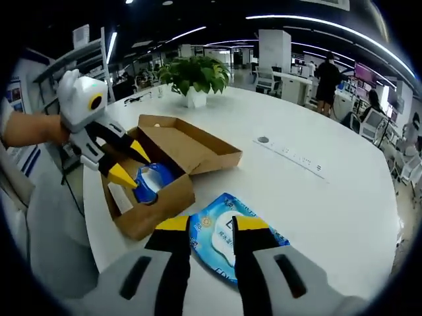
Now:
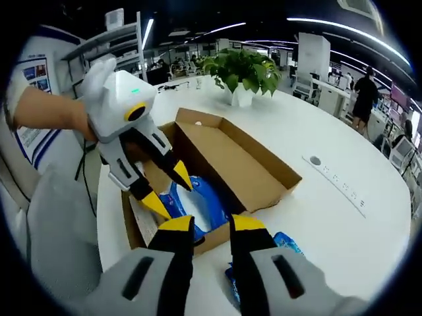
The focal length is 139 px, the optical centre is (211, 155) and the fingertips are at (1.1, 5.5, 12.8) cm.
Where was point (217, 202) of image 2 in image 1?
[169, 175]
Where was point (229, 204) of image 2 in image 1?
[178, 174]
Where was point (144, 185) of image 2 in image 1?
[109, 159]
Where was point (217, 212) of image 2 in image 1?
[169, 181]
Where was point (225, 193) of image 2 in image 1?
[174, 168]
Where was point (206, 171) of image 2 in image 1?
[162, 157]
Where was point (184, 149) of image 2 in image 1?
[146, 145]
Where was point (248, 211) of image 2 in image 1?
[186, 173]
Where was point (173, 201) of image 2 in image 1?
[140, 182]
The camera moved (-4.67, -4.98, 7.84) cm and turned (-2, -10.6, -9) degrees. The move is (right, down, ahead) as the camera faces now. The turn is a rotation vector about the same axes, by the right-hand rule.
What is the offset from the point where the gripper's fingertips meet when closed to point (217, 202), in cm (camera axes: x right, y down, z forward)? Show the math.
In image 1: (169, 175)
Lens distortion: small
Without the rotation = (169, 175) rotated by (2, 10.6, 9) degrees = (194, 165)
Disparity in y = 165 - 202 = -37 px
Pixels from centre = 165 - 155 = 10 px
Depth = (focal length * move down - pixels from centre * move ahead) / disparity = (139 * (-4.98) - 10 * 7.84) / (-37) = (-692.22 - 78.4) / (-37) = -770.62 / (-37) = 20.8 cm
Right of the camera ≈ 0.9 cm
Down from the camera ≈ 7.4 cm
From the fingertips = (right, down, depth) - fingertips = (0.9, 7.4, 20.8) - (1.1, 5.5, 12.8) = (-0.2, 1.9, 8.0) cm
If I closed now, would that point be between the fingertips? no
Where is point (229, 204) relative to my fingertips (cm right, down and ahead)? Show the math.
In image 1: (178, 174)
Lens distortion: small
Without the rotation = (178, 174) rotated by (2, 10.6, 9) degrees = (202, 165)
Disparity in y = 165 - 204 = -39 px
Pixels from centre = 165 - 155 = 10 px
Depth = (focal length * move down - pixels from centre * move ahead) / disparity = (139 * (-4.98) - 10 * 7.84) / (-39) = (-692.22 - 78.4) / (-39) = -770.62 / (-39) = 19.8 cm
Right of the camera ≈ 2.7 cm
Down from the camera ≈ 7.3 cm
From the fingertips = (right, down, depth) - fingertips = (2.7, 7.3, 19.8) - (1.1, 5.5, 12.8) = (1.6, 1.8, 7.0) cm
If I closed now, would that point be between the fingertips? no
